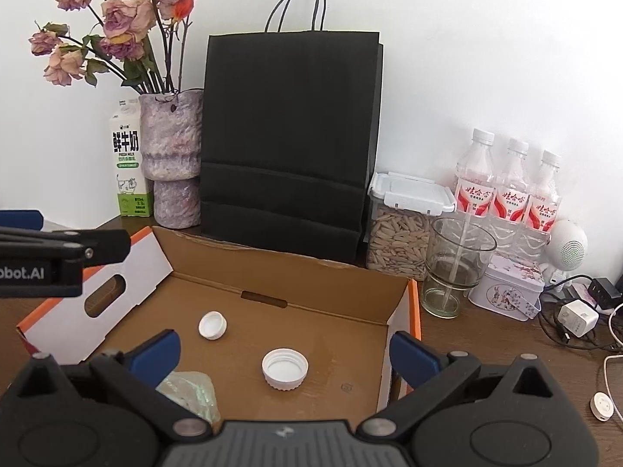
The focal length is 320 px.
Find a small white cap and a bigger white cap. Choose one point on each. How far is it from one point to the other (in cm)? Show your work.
Small white cap: at (213, 325), depth ≈ 33.4 cm
Bigger white cap: at (284, 368), depth ≈ 28.1 cm
Gap in the image plane ≈ 8.2 cm
Depth gap = 33.4 − 28.1 = 5.3 cm
Total distance = √(gap in the image plane² + depth gap²) = √(8.2² + 5.3²) = 9.8 cm
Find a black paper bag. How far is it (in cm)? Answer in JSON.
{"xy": [290, 139], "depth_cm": 40.7}
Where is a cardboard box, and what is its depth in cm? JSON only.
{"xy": [285, 286], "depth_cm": 37.0}
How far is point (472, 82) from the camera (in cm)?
36.9
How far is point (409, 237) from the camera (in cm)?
40.9
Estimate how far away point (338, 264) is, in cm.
33.8
